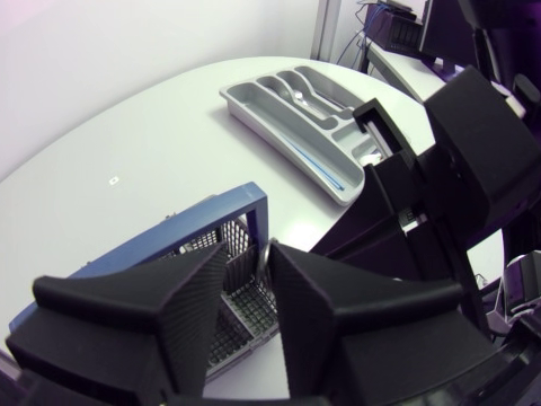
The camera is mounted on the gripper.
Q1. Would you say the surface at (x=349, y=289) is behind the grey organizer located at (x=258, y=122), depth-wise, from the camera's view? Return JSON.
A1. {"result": false}

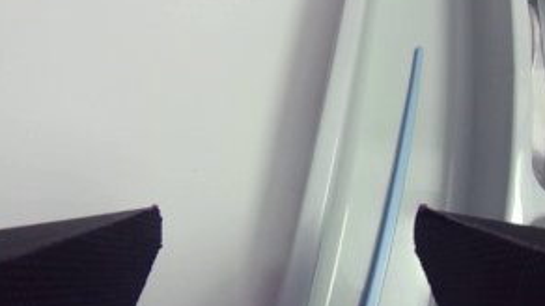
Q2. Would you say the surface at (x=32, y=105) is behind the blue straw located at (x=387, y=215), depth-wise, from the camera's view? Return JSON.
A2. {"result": true}

